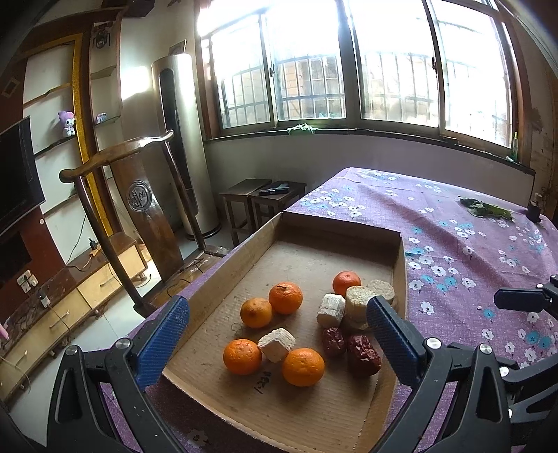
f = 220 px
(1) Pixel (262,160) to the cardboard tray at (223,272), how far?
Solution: 1.54 m
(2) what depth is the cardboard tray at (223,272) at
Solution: 0.25 m
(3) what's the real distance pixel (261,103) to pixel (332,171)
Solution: 0.93 m
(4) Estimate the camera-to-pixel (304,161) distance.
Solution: 1.48 m
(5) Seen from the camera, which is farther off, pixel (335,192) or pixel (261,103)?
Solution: Pixel (261,103)
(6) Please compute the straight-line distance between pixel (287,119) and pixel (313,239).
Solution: 1.54 m
